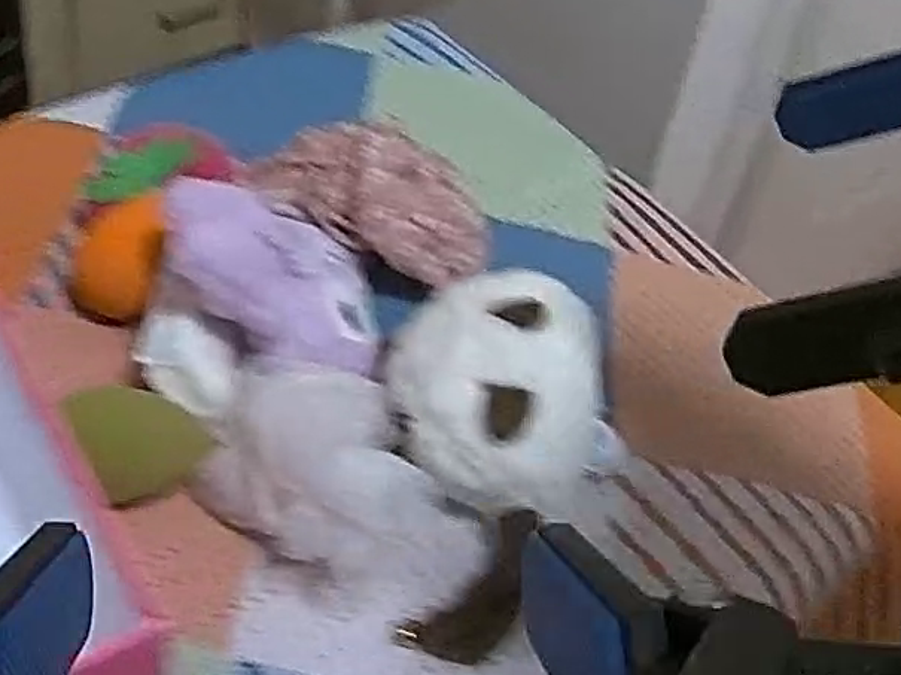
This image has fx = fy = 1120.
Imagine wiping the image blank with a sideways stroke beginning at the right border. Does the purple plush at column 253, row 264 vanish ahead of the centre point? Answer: no
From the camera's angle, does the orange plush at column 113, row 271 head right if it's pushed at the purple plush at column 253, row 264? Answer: yes
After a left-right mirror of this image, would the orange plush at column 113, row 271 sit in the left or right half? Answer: right
